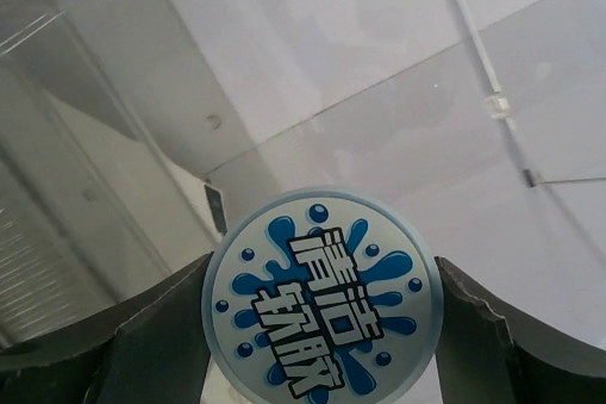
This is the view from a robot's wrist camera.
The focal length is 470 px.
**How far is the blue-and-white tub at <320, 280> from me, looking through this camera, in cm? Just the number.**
11.5

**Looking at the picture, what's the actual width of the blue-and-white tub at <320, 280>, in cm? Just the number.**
6.0

